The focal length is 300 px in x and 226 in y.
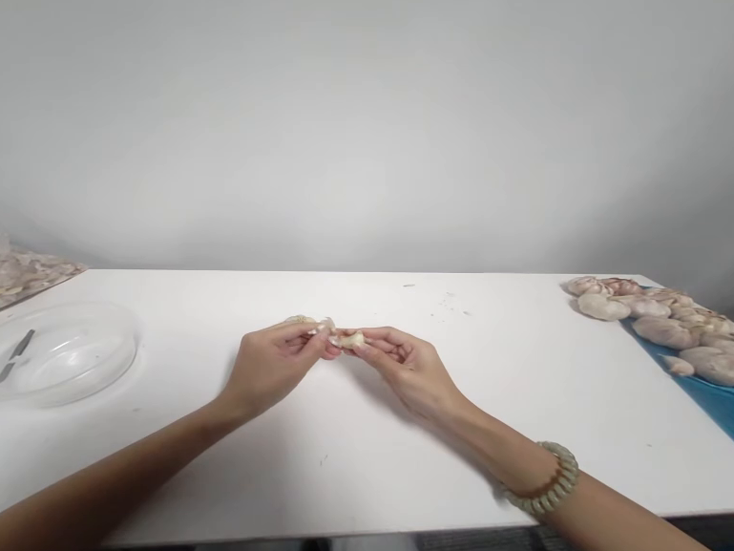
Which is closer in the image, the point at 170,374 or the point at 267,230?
the point at 170,374

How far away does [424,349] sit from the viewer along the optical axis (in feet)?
0.96

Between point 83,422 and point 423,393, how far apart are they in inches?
12.08

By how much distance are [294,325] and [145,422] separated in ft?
0.59

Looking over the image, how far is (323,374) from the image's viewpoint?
1.122 ft

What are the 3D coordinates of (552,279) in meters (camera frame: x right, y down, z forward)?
(0.328, 0.006, 0.603)

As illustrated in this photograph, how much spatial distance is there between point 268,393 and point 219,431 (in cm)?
5.1

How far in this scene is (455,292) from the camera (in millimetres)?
529

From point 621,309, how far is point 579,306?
4.6cm

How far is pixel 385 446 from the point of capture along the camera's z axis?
0.28 m

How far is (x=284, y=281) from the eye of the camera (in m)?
0.47

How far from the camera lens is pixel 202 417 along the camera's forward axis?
8.77 inches

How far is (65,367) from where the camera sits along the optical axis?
0.29 meters

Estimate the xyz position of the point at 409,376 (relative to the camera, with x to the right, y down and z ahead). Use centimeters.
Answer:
(3.3, 11.2, 26.9)

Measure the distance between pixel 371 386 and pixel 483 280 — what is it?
0.34 metres

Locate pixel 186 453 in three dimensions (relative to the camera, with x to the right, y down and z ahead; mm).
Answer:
(-137, 179, 220)

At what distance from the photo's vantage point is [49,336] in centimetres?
32.1

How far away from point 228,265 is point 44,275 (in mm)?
266

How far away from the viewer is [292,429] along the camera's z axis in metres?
0.28
